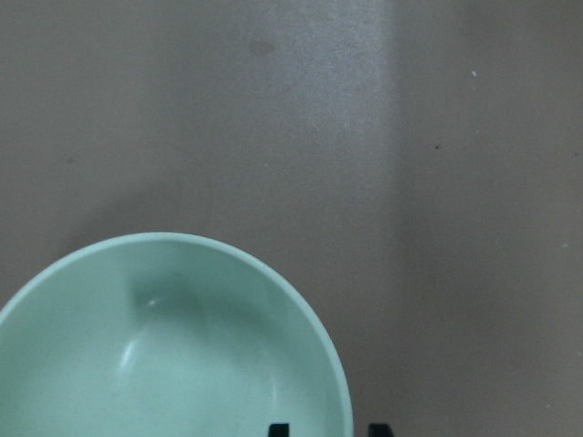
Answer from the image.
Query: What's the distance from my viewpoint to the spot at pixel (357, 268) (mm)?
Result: Approximately 204 mm.
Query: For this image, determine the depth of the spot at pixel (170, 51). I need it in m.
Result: Looks like 0.219 m.
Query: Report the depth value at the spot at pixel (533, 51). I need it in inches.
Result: I'd estimate 8.5 in.
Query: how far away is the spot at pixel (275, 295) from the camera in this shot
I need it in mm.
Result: About 160 mm from the camera.
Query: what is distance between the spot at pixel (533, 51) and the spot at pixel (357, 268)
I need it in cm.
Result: ~14.5 cm
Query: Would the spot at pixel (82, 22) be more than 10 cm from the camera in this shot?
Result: Yep.
